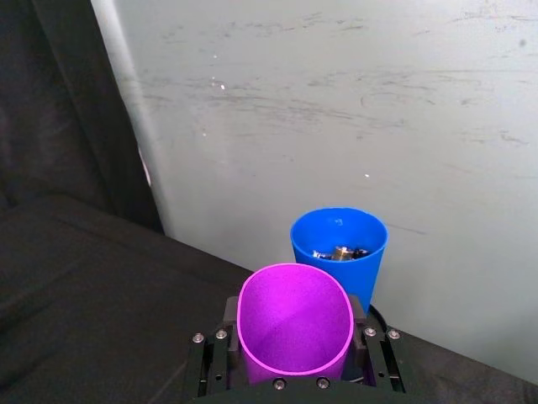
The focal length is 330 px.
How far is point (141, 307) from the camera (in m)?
0.412
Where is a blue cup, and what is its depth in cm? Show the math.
Location: (324, 229)
Opposite edges: (304, 215), (378, 269)
Size in the image = √((378 − 304)² + (269 − 215)²) = 92 px
True size ≈ 6.2 cm
Depth = focal length × true size / size in the image = 330 × 6.2 / 92 = 22.2 cm
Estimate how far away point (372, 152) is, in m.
0.557
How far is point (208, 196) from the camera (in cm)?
89.9
